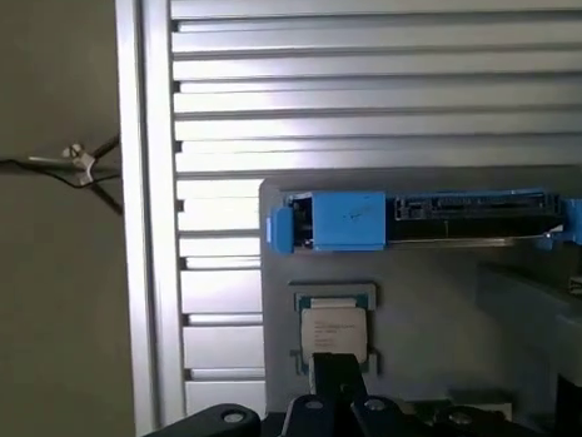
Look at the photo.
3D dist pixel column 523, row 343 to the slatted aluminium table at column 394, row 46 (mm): 212
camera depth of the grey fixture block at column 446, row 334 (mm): 323
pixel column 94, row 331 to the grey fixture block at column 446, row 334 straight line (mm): 1039
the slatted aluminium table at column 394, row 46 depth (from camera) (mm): 319
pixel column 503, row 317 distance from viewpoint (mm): 275
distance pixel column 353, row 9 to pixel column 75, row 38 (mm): 994
